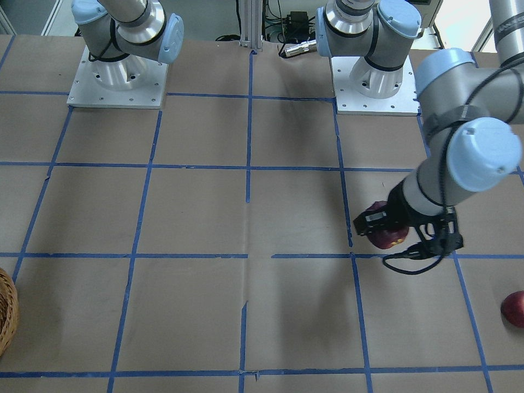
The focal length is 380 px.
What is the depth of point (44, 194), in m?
0.91
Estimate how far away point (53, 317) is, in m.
0.77
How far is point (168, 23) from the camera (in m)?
0.88
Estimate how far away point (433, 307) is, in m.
0.81
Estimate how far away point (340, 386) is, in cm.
73.1
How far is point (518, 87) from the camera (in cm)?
48.3
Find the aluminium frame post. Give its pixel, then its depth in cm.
(250, 11), 109.0 cm
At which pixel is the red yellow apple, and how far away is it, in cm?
(520, 308), 76.6 cm
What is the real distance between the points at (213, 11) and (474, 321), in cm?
222.6
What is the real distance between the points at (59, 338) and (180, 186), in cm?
40.6
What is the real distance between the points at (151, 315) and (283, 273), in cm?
28.7
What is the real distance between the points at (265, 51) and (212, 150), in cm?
40.8
